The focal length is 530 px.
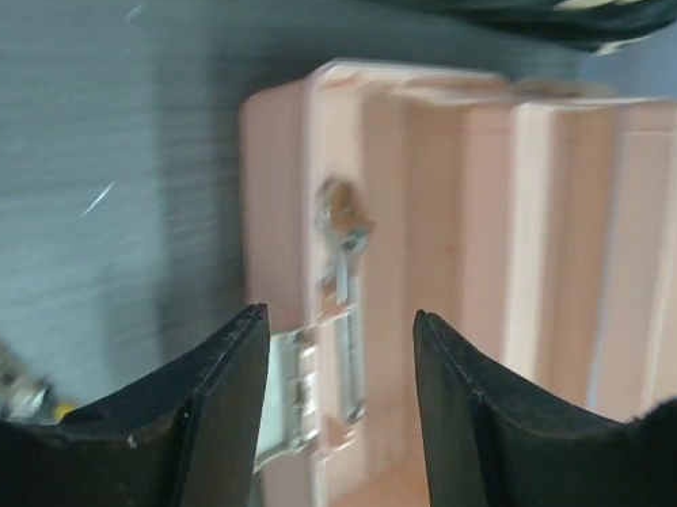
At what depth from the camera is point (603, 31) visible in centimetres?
56.6

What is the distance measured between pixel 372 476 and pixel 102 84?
0.46 m

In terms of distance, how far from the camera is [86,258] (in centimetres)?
35.0

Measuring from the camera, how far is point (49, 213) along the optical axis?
33.1 cm

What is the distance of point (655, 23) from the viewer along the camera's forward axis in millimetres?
565

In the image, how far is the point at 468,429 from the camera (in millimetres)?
83

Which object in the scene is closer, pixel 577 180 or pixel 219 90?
pixel 219 90

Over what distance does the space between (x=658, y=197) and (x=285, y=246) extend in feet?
0.97

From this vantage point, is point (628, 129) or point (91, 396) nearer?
point (91, 396)

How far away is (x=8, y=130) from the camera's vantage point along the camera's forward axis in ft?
1.01

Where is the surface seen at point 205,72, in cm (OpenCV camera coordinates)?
(-9.6, -13.0, 38.4)

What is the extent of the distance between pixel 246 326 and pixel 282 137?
0.788 ft

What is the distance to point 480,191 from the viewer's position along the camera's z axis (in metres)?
0.40

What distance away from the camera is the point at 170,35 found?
36.2 centimetres

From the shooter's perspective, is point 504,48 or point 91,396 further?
point 504,48

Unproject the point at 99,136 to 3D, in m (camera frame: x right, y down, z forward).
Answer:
(-0.154, -0.075, 0.343)

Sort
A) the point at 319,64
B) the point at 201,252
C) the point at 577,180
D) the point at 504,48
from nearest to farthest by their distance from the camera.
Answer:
the point at 201,252, the point at 319,64, the point at 577,180, the point at 504,48

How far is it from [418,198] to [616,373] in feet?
0.78

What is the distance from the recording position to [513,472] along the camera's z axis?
2.47 inches

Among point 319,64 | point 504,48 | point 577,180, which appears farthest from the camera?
point 504,48

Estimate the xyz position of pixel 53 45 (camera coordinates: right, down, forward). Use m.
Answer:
(-0.169, -0.124, 0.317)

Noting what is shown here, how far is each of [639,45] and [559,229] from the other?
1.329ft

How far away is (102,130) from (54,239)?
2.97 inches
